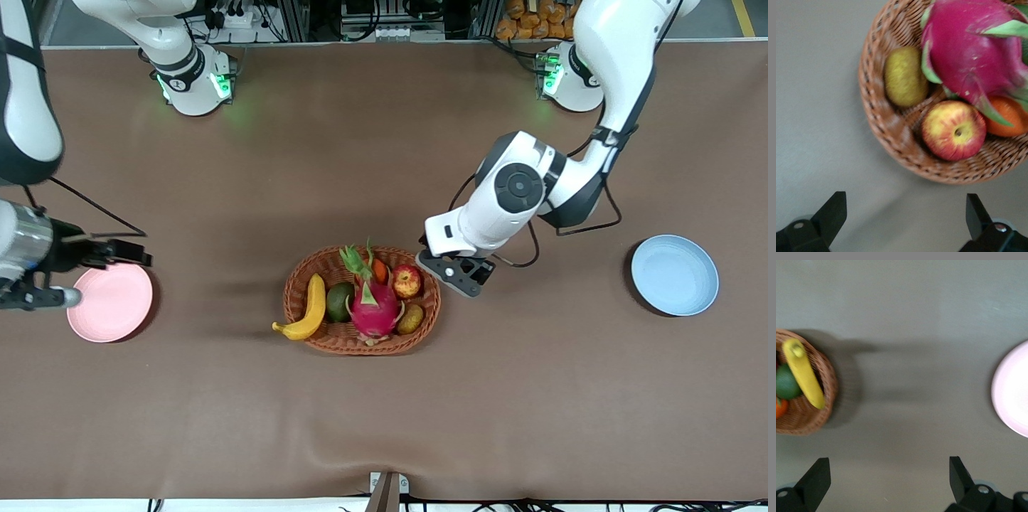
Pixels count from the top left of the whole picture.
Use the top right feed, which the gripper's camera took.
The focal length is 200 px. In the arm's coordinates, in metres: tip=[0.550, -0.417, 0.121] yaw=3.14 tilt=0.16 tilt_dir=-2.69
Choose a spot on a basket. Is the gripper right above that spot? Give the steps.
Basket: pixel (887, 132)
Where the gripper would land: (899, 170)
Error right in the picture ≈ -0.014 m
Error up in the picture ≈ 0.058 m
Picture right, in the arm's axes = (cos(yaw), sin(yaw)) = (cos(3.14), sin(3.14)) = (-1.000, 0.002)
Picture up, in the arm's axes = (-sin(yaw), cos(yaw)) = (-0.002, -1.000)
Move = error right × picture right + error up × picture up = -0.014 × (-1.000, 0.002) + 0.058 × (-0.002, -1.000) = (0.014, -0.058) m
Target = tip + move = (0.550, -0.417) + (0.014, -0.058) = (0.564, -0.475) m
Length of the move = √(0.014² + (-0.058)²) = 0.060 m
Lined up (within 0.02 m)? 0.060 ≥ 0.02, so no
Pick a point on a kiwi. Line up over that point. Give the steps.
Kiwi: pixel (904, 76)
Where the gripper would land: (899, 170)
Error right in the picture ≈ 0.006 m
Error up in the picture ≈ 0.116 m
Picture right, in the arm's axes = (cos(yaw), sin(yaw)) = (cos(3.14), sin(3.14)) = (-1.000, 0.002)
Picture up, in the arm's axes = (-sin(yaw), cos(yaw)) = (-0.002, -1.000)
Move = error right × picture right + error up × picture up = 0.006 × (-1.000, 0.002) + 0.116 × (-0.002, -1.000) = (-0.006, -0.116) m
Target = tip + move = (0.550, -0.417) + (-0.006, -0.116) = (0.544, -0.533) m
Length of the move = √((-0.006)² + (-0.116)²) = 0.116 m
Lined up before the move (within 0.02 m)? 0.116 ≥ 0.02, so no
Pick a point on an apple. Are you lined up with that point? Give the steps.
Apple: pixel (953, 130)
Where the gripper would land: (899, 170)
Error right in the picture ≈ 0.057 m
Error up in the picture ≈ 0.057 m
Picture right, in the arm's axes = (cos(yaw), sin(yaw)) = (cos(3.14), sin(3.14)) = (-1.000, 0.002)
Picture up, in the arm's axes = (-sin(yaw), cos(yaw)) = (-0.002, -1.000)
Move = error right × picture right + error up × picture up = 0.057 × (-1.000, 0.002) + 0.057 × (-0.002, -1.000) = (-0.057, -0.057) m
Target = tip + move = (0.550, -0.417) + (-0.057, -0.057) = (0.493, -0.474) m
Length of the move = √((-0.057)² + (-0.057)²) = 0.081 m
Lined up (within 0.02 m)? 0.081 ≥ 0.02, so no
